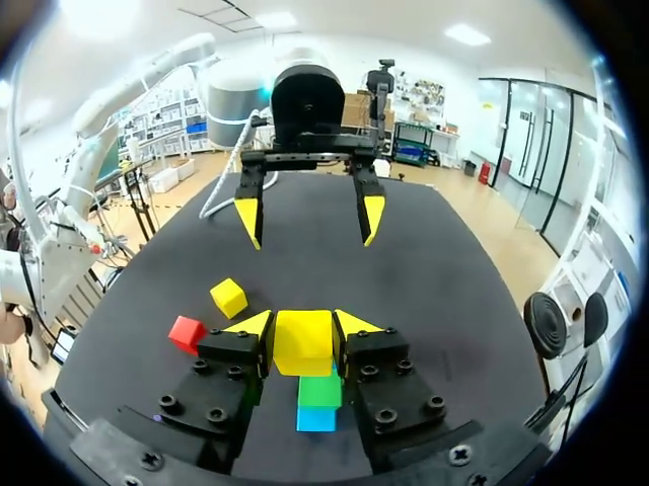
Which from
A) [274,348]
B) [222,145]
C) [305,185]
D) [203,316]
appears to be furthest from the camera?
[305,185]

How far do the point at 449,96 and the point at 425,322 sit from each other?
16.049ft

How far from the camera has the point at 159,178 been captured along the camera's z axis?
2331mm

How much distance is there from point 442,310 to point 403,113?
4447 millimetres

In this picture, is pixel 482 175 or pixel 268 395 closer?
pixel 268 395

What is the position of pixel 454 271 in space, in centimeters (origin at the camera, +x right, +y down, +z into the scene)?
(23.5, 6.0, 29.0)

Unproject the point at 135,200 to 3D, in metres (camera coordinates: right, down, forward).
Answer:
(-1.276, -0.252, 1.161)

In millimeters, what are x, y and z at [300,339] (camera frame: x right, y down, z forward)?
(-5, 50, 95)

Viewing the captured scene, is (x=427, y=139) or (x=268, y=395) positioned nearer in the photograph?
(x=268, y=395)

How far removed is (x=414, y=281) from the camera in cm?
27.8

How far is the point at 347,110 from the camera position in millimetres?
3265

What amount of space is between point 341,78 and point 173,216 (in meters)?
4.139

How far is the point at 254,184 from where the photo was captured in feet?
0.583

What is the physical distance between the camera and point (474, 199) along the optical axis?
7.844 feet

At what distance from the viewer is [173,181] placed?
2.553m

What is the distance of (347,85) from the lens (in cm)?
328.7

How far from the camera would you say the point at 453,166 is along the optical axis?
3649mm

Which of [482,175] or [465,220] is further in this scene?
[482,175]

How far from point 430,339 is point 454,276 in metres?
0.132

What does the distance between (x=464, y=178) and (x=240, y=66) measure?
4.244 meters

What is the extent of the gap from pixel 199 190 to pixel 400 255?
104.68 inches

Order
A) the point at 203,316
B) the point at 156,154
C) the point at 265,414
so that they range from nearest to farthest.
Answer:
the point at 265,414
the point at 203,316
the point at 156,154

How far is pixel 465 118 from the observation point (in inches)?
124.62
